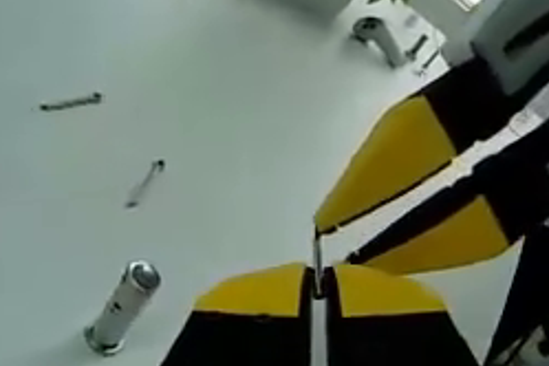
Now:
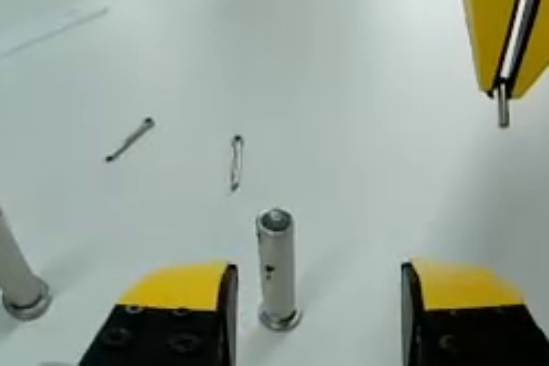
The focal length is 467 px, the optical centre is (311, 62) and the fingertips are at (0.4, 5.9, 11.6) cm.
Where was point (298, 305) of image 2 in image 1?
[122, 342]
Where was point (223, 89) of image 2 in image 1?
[176, 109]
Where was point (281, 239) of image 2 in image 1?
[142, 294]
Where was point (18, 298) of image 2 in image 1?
out of view
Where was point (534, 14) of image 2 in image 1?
[434, 221]
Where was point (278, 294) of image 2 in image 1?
[112, 325]
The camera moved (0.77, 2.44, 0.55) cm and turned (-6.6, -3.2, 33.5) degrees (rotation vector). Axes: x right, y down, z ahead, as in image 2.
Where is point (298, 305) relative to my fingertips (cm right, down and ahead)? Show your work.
Match in image 1: (122, 342)
Lens distortion: too large to triangulate
Depth ~ 18.9 cm
Right of the camera ~ -0.6 cm
Down from the camera ~ 10.9 cm
Offset = (right, down, depth) - fingertips = (-0.6, 10.9, 18.9) - (0.4, 5.9, 11.6) = (-1.0, 5.0, 7.3) cm
Between the fingers? no
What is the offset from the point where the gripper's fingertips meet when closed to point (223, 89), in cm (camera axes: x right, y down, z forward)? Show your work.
Match in image 1: (176, 109)
Lens distortion: too large to triangulate
Depth ~ 37.2 cm
Right of the camera = (x - centre x) * depth / focal length = (223 - 311) * 37.2 / 467 = -7.0 cm
Down from the camera = (y - centre y) * depth / focal length = (89 - 62) * 37.2 / 467 = 2.2 cm
Offset = (right, down, depth) - fingertips = (-7.0, 2.2, 37.2) - (0.4, 5.9, 11.6) = (-7.4, -3.7, 25.6) cm
Between the fingers? no
